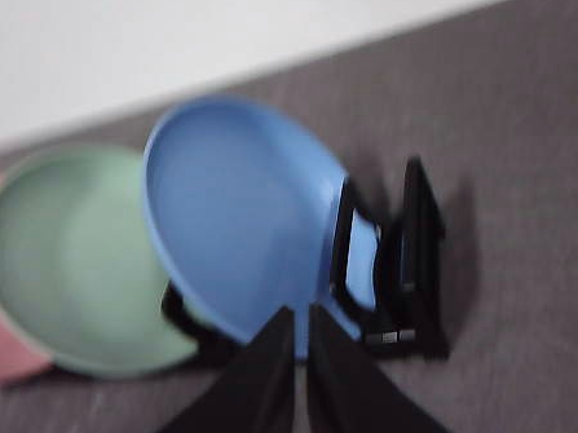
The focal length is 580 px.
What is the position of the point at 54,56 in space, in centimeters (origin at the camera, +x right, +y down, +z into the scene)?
(-31.4, -21.6, 78.2)

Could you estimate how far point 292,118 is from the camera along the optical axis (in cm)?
65.4

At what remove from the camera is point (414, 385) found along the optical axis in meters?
0.381

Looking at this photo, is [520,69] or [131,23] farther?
[131,23]

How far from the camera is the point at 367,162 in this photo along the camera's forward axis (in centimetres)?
55.2

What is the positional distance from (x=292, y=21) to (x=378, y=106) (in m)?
0.185

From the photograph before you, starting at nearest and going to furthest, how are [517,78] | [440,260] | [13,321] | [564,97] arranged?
[13,321] → [440,260] → [564,97] → [517,78]

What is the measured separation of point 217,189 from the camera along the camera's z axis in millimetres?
398

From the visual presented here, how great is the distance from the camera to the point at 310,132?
0.621 m

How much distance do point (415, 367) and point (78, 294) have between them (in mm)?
252

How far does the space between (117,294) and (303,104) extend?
0.321 metres

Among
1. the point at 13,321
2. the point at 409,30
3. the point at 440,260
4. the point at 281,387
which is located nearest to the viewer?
the point at 281,387

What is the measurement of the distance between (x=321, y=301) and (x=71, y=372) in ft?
0.802

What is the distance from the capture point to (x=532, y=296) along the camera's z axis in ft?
1.275

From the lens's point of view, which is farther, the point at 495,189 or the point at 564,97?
the point at 564,97

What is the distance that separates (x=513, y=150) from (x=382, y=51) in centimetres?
25.4

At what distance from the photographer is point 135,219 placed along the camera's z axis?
1.640ft

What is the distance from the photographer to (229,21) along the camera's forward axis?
0.716 metres

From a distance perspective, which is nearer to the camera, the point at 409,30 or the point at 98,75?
the point at 409,30

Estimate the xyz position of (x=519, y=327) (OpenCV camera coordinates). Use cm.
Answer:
(14.8, 7.1, 37.8)

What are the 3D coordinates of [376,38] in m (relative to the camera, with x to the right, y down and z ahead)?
(0.108, -0.220, 0.707)

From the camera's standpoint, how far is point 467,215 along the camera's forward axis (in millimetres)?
459

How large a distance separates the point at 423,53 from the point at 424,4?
0.253ft
